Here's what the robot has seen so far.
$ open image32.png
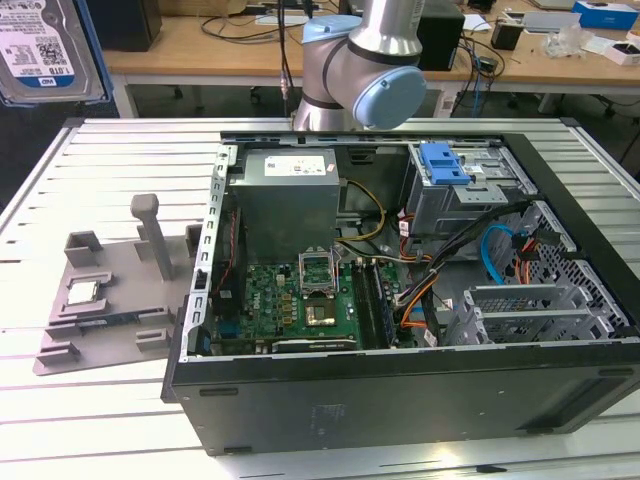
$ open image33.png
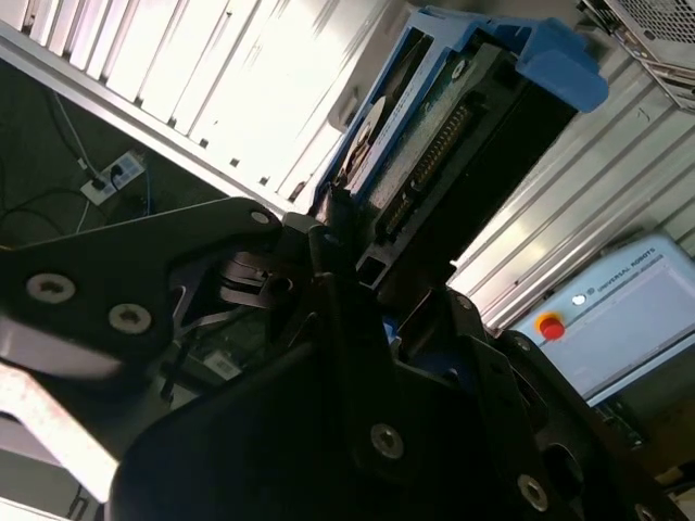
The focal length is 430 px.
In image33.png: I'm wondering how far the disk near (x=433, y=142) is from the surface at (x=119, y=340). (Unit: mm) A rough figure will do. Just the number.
84
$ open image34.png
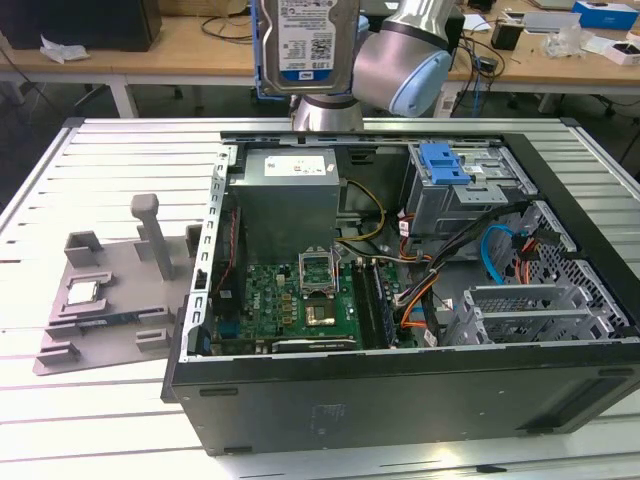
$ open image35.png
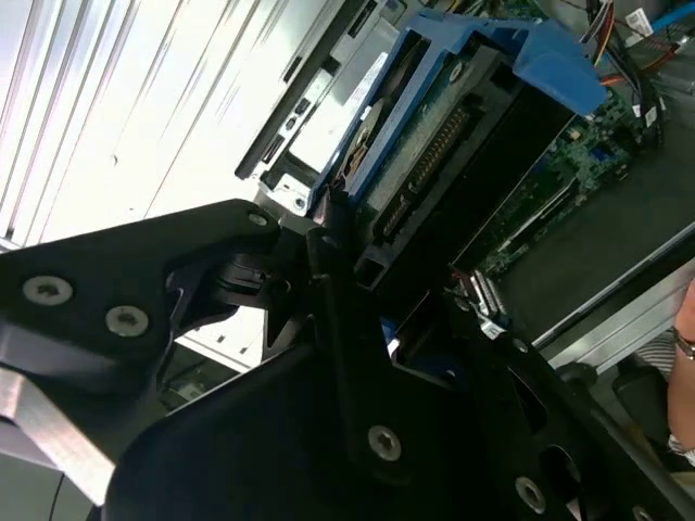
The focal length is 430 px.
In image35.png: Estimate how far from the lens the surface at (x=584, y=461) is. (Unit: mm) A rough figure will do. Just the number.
90
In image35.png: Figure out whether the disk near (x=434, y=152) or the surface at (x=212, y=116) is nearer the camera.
disk near (x=434, y=152)
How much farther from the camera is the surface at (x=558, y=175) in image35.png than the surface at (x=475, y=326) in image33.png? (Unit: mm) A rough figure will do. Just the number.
334
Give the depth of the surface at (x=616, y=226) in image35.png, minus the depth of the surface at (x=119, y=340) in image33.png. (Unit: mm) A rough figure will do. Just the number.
378
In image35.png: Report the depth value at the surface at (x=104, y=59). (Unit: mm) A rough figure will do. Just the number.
458
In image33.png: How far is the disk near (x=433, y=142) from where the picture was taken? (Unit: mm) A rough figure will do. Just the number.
111
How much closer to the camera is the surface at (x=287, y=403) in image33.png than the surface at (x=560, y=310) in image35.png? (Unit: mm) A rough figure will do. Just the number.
363
